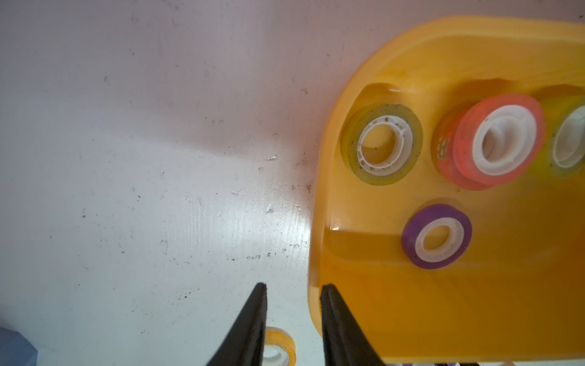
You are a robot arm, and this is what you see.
How should the TCP move vertically in its camera image, up or down, to point straight at the red-orange roll near 506,101? -> up
How should the TCP move vertically in its camera image, up or down, to point straight at the olive-yellow roll near 349,148? -> up
Along the approach vector, what's the offset from the TCP to the red-orange roll near 506,101? Measure in millimetres. -> 68
How far sideways must you move the gripper to be aligned with the red-orange roll near 506,101? Measure in millimetres. Use signs: + is right. -> 129
To center the gripper on the slim purple roll near 408,238, go left or right? -> right
Sideways adjustment for the olive-yellow roll near 349,148? Measure in millimetres. Count right as positive. -> 37
Tell me the distance between the camera and the olive-yellow roll near 349,148. Measure in millimetres. -> 133
Report the depth value at the slim purple roll near 408,238. Measure in millimetres. -> 166
